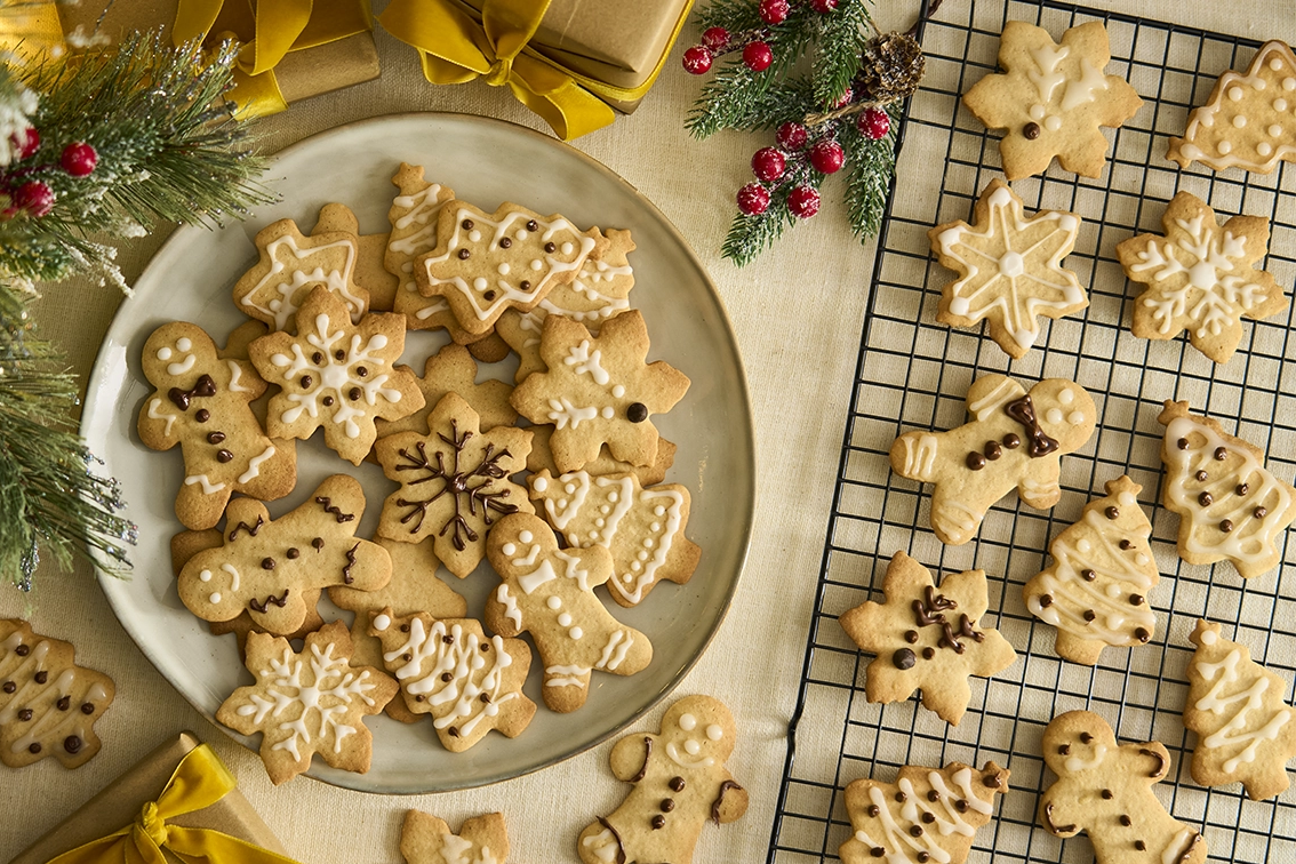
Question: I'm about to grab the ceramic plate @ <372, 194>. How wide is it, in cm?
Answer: ~27.0 centimeters

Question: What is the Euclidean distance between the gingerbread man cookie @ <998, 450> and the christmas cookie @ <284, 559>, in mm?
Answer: ~287 millimeters

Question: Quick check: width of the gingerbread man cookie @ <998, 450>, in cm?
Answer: ~5.6 centimeters

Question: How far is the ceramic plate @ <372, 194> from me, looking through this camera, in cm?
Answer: ~52.8 centimeters

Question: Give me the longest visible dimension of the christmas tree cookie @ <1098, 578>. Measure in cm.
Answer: ~7.6 centimeters

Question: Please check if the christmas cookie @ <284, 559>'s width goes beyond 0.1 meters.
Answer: nope

